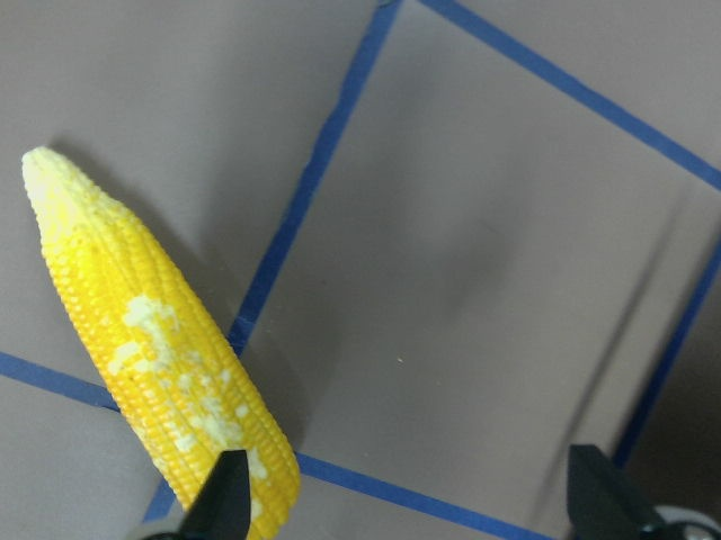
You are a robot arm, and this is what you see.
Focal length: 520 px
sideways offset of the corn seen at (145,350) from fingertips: 0.10 m left
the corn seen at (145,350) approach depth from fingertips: 0.05 m
